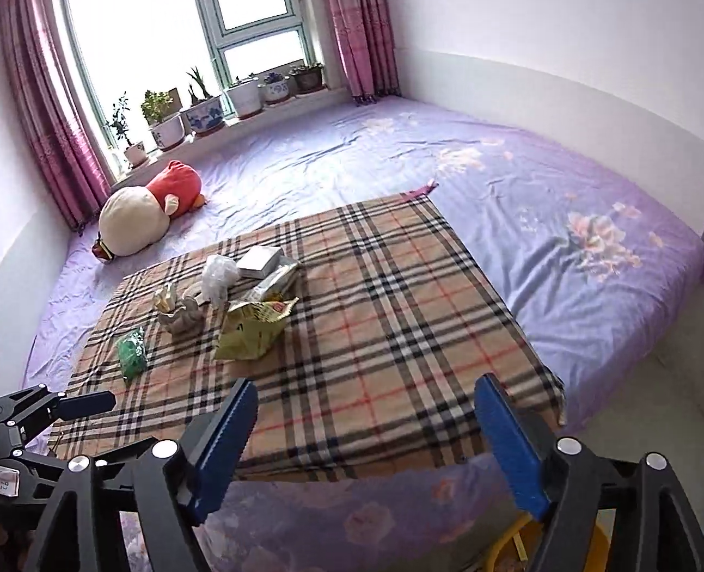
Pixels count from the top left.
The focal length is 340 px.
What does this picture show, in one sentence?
It shows a bed with a purple floral sheet and a plaid cloth spread over part of it, with several small packages on the cloth and robot grippers in the foreground.
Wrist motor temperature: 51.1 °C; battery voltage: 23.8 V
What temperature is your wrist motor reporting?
My wrist motor is reporting 51.1 °C.
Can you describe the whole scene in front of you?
A large bed with a purple floral sheet sits beside a bright window with pink-purple curtains and a row of potted plants on the sill. A brown plaid cloth with a few crumpled bags and packages lies on the near part of the bed, and a red and cream plush toy rests to the left. Black gripper parts with blue pads reach in from the bottom of the view.
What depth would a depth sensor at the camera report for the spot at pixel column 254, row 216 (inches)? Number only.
43.5
